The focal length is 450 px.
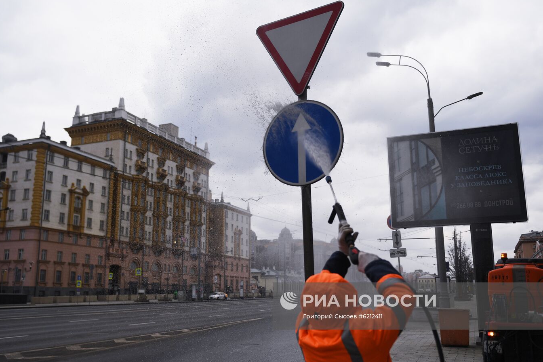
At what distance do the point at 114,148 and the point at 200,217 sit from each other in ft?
61.9

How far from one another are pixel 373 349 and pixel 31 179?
192 feet

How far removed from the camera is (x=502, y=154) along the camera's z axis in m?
9.75

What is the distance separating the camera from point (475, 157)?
983cm

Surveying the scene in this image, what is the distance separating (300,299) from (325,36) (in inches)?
75.5

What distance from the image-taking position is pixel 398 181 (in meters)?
11.0

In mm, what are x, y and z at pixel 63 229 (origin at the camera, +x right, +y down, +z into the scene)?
(-25288, 5911, 55191)

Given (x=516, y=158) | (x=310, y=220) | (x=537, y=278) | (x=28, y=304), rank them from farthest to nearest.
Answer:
(x=28, y=304)
(x=516, y=158)
(x=537, y=278)
(x=310, y=220)

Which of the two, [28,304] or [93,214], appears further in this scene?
[93,214]

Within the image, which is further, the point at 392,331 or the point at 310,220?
the point at 310,220

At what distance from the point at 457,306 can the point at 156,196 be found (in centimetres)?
5147

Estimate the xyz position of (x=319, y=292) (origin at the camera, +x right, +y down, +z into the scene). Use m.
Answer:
(0.23, 0.52, 2.12)

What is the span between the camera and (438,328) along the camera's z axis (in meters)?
11.3

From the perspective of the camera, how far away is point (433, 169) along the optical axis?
10.2 meters

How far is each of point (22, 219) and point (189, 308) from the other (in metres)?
32.3

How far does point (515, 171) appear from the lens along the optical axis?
31.5ft

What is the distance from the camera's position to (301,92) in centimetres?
338

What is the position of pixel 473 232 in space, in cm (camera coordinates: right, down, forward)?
(437, 111, 981)

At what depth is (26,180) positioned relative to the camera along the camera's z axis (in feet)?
175

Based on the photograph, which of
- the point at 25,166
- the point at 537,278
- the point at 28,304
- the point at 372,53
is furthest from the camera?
the point at 25,166

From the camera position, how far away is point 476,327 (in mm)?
14129

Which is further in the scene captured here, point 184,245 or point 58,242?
point 184,245

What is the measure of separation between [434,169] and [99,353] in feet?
26.9
